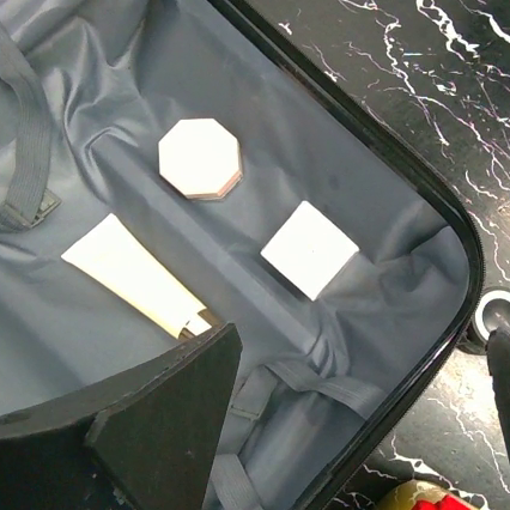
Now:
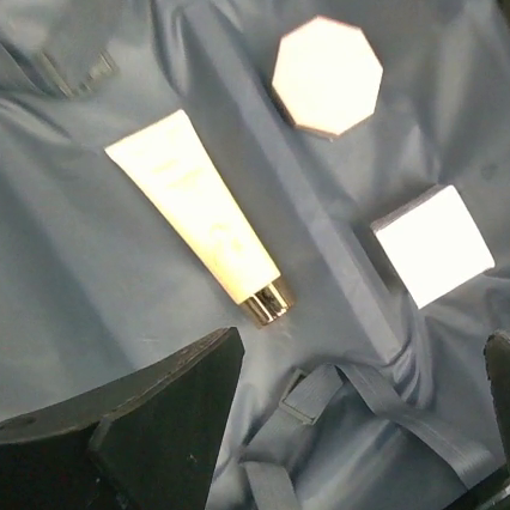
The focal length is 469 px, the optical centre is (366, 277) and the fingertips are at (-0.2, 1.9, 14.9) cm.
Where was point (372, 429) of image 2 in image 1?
[302, 406]
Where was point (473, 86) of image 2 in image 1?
[296, 127]
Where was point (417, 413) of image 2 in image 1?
[327, 379]
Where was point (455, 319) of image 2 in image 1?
[357, 305]
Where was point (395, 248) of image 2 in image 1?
[278, 260]
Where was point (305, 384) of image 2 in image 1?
[246, 389]
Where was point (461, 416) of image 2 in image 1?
[366, 371]
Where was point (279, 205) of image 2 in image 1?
[192, 257]
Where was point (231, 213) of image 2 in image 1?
[159, 273]
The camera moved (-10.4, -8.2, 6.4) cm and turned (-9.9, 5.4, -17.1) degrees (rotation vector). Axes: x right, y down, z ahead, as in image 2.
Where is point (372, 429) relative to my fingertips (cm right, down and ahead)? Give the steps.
In image 1: (302, 406)
Lens distortion: small
Without the rotation = (302, 406) rotated by (9.9, -5.4, 17.1) degrees = (236, 294)
Parallax in x = 236 - 372 = -136 px
Pixels from centre = 236 - 366 = -130 px
Depth = (focal length * move right - pixels from centre * move ahead) / parallax = (469 * (-10.4) - (-130) * 6.4) / (-136) = (-4877.6 - (-832)) / (-136) = -4045.6 / (-136) = 29.7 cm
Right of the camera = (x - centre x) * depth / focal length = (372 - 366) * 29.7 / 469 = 0.4 cm
Down from the camera = (y - centre y) * depth / focal length = (429 - 277) * 29.7 / 469 = 9.6 cm
Offset = (right, down, depth) - fingertips = (0.4, 9.6, 29.7) - (-0.2, 1.9, 14.9) = (0.6, 7.7, 14.8) cm
Is that point where the fingertips would close? no
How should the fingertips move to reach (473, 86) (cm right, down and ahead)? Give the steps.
In image 1: (296, 127)
Lens distortion: small
Without the rotation = (296, 127) rotated by (9.9, -5.4, 17.1) degrees = (308, 7)
Parallax in x = 308 - 473 = -165 px
Pixels from centre = 308 - 366 = -58 px
Depth = (focal length * move right - pixels from centre * move ahead) / parallax = (469 * (-10.4) - (-58) * 6.4) / (-165) = (-4877.6 - (-371.2)) / (-165) = -4506.4 / (-165) = 27.3 cm
Right of the camera = (x - centre x) * depth / focal length = (473 - 366) * 27.3 / 469 = 6.2 cm
Down from the camera = (y - centre y) * depth / focal length = (86 - 277) * 27.3 / 469 = -11.1 cm
Offset = (right, down, depth) - fingertips = (6.2, -11.1, 27.3) - (-0.2, 1.9, 14.9) = (6.4, -13.0, 12.4) cm
Is that point where the fingertips would close? no
